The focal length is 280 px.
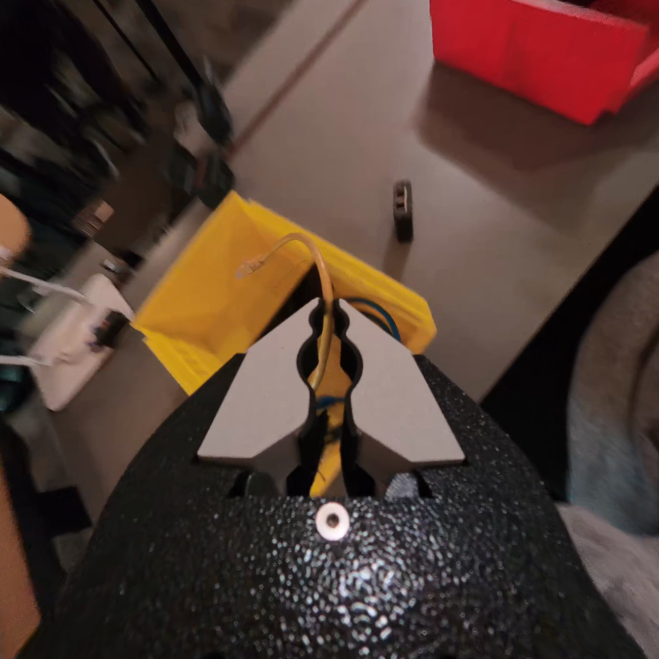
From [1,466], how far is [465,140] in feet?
2.659

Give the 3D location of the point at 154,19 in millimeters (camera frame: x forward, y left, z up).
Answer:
(1430, 903, 1606)

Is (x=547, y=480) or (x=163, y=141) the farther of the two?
(x=163, y=141)

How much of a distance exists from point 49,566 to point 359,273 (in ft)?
1.744

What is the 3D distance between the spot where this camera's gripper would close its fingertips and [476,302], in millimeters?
246

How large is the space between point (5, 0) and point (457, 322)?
1.793 metres

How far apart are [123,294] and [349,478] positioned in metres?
0.522

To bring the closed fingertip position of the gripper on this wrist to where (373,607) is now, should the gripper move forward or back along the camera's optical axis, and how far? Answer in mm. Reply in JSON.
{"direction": "back", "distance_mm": 112}

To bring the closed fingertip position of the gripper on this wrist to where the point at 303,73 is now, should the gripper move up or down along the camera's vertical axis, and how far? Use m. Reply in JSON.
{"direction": "up", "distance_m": 0.482}

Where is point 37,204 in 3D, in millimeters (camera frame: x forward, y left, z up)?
(1489, 1570, 672)

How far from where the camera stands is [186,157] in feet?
1.547

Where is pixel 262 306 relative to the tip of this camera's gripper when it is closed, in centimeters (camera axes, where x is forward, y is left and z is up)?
(26.4, 10.1, 1.9)

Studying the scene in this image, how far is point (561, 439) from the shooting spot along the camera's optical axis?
325 mm

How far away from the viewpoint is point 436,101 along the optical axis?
42.4 centimetres

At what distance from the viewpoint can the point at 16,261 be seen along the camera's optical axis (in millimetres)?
1934

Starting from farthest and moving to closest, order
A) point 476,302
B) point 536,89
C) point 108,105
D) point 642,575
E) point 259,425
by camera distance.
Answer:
point 108,105
point 536,89
point 476,302
point 642,575
point 259,425

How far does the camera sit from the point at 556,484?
1.115 feet

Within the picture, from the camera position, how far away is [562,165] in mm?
340

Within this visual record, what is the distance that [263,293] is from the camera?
1.383 ft

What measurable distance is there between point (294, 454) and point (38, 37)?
1913 mm

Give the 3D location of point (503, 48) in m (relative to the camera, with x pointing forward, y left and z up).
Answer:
(0.352, -0.222, 0.358)

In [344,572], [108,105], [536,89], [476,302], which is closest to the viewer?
[344,572]

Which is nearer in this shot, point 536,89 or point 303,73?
point 536,89

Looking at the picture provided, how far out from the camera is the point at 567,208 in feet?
1.063

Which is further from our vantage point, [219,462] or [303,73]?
[303,73]

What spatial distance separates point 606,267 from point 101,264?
844 mm

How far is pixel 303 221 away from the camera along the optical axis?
0.440 m
